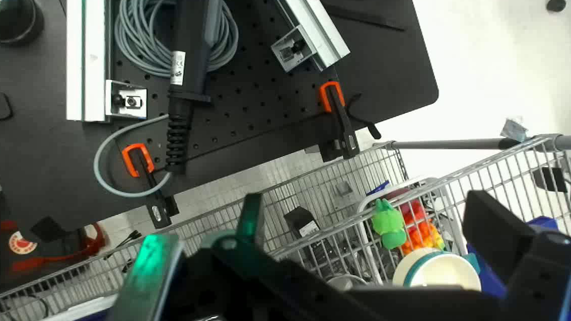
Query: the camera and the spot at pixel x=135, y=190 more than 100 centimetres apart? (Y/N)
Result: N
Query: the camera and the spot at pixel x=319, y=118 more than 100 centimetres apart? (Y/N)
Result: N
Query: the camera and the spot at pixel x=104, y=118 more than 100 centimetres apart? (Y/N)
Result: N
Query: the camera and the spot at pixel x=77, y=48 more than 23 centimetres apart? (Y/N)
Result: Y
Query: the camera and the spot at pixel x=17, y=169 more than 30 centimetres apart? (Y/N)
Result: Y
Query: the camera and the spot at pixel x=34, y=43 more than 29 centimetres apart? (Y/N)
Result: Y
